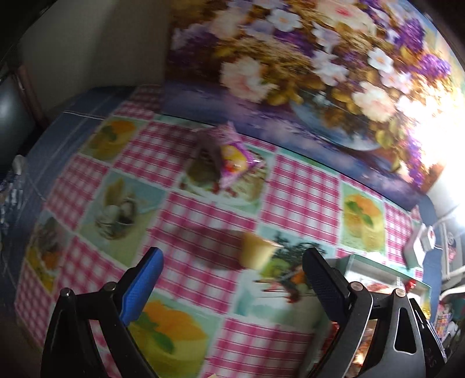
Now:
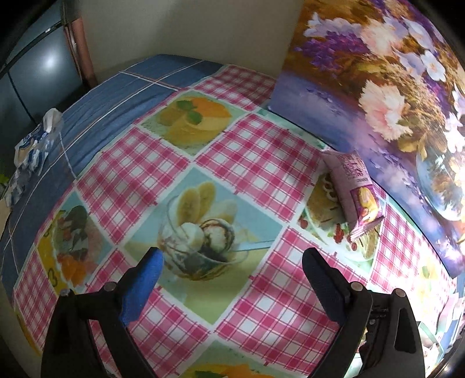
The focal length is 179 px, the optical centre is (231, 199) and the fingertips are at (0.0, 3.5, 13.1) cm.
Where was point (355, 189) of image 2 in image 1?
[218, 149]
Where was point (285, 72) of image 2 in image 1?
[165, 82]
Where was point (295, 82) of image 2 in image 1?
[173, 87]
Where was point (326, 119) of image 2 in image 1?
[203, 106]
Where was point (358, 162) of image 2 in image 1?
[224, 129]
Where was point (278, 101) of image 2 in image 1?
[166, 105]
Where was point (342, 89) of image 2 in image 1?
[205, 78]
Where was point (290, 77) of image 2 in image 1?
[169, 85]
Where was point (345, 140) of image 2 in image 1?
[222, 116]
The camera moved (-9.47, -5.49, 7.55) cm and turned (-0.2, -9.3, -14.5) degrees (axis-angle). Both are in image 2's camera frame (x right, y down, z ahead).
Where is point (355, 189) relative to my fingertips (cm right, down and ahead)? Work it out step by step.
Same point in image 1: (218, 149)
Lens distortion: too large to triangulate
Depth by eye ~ 15.7 cm
Right of the camera ~ 13.2 cm
Down from the camera ~ -1.1 cm
Offset = (right, down, depth) - fingertips = (13.2, -1.1, 15.7) - (0.0, 3.5, 13.1) = (13.2, -4.6, 2.6) cm
Between the fingers? no
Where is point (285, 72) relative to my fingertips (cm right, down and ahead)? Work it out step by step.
Same point in image 1: (165, 82)
Lens distortion: too large to triangulate
Depth by eye ~ 19.4 cm
Right of the camera ~ 7.5 cm
Down from the camera ~ -17.7 cm
Offset = (right, down, depth) - fingertips = (7.5, -17.7, 19.4) - (0.0, 3.5, 13.1) = (7.5, -21.2, 6.3) cm
Between the fingers? no
